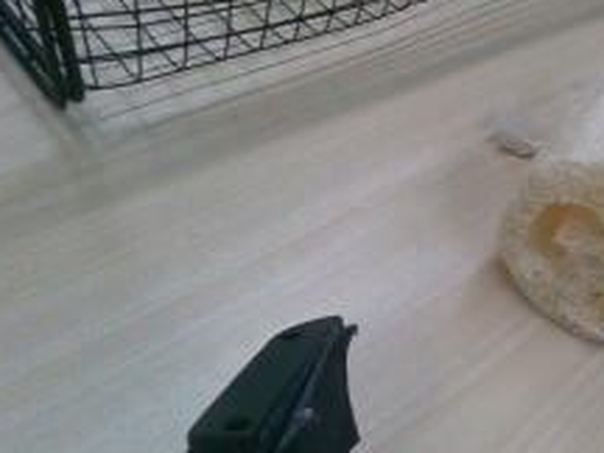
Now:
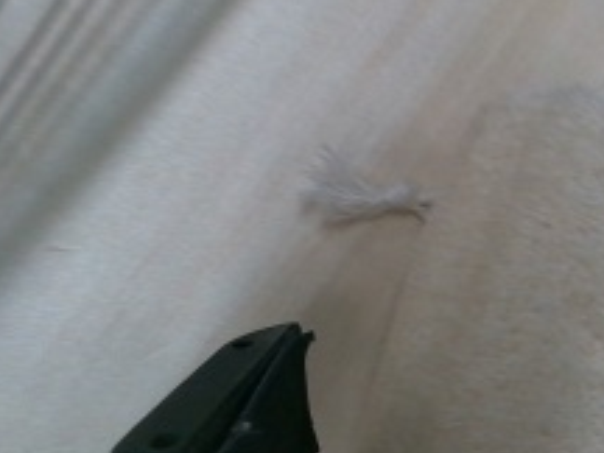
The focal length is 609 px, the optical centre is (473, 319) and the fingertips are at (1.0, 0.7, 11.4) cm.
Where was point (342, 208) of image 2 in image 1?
[510, 138]
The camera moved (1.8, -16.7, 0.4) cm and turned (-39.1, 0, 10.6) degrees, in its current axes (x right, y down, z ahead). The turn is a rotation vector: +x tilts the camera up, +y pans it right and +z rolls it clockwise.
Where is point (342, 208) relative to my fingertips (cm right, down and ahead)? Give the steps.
Match in image 1: (510, 138)
Lens distortion: small
With the camera's turn undone = (510, 138) rotated by (39.1, 0, -10.6) degrees = (420, -577)
Shift in y = -577 − 208 = -785 px
Pixels from centre = -577 − 319 = -896 px
Depth = (focal length × move down − pixels from centre × move ahead) ÷ shift = (609 × (-16.7) − (-896) × 0.4) ÷ (-785) = (-10170.3 − (-358.4)) ÷ (-785) = -9811.9 ÷ (-785) = 12.5 cm
Right of the camera = (x − centre x) × depth ÷ focal length = (342 − 473) × 12.5 ÷ 609 = -2.7 cm
Down from the camera = (y − centre y) × depth ÷ focal length = (208 − 319) × 12.5 ÷ 609 = -2.3 cm
From the fingertips = (right, down, depth) − fingertips = (-2.7, -2.3, 12.5) − (1.0, 0.7, 11.4) = (-3.7, -3.0, 1.1) cm
Would closing now pinch that exact spot? no
